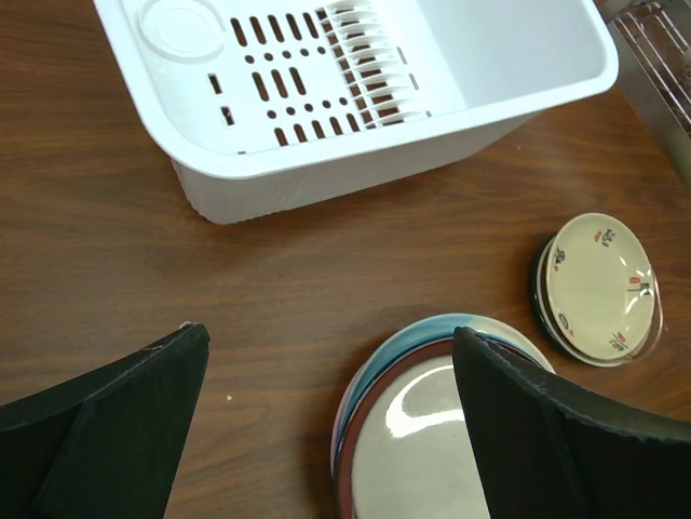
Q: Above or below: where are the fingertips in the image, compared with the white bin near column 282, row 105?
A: below
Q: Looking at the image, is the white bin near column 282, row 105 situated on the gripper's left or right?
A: left
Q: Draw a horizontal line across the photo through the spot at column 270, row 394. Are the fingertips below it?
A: no
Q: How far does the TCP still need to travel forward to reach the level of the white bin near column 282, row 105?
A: roughly 27.9cm
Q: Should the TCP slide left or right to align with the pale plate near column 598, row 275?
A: right
